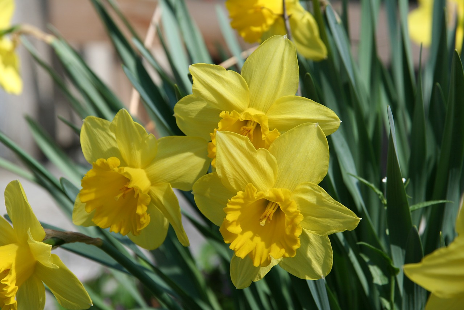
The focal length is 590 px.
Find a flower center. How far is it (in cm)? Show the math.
Pixel: (265, 230)
Endpoints: (226, 216), (300, 233)
Span in the image = √((300 − 226)² + (233 − 216)²) = 76 px
True span ≈ 3.9 cm
Depth = focal length × true span / span in the image = 590 × 3.9 / 76 = 30.3 cm
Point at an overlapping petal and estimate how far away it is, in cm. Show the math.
Pixel: (271, 73)
Endpoints: (258, 110), (284, 37)
Span in the image = √((284 − 258)² + (110 − 37)²) = 77 px
True span ≈ 4.2 cm
Depth = focal length × true span / span in the image = 590 × 4.2 / 77 = 32.2 cm
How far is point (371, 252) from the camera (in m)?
0.38
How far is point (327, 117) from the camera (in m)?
0.31
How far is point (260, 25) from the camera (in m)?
0.42
